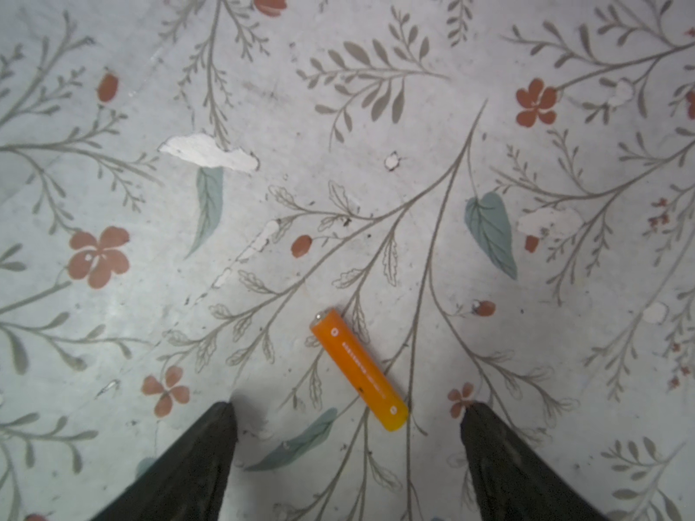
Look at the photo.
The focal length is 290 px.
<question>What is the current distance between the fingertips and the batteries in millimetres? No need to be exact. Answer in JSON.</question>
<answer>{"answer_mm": 15}</answer>
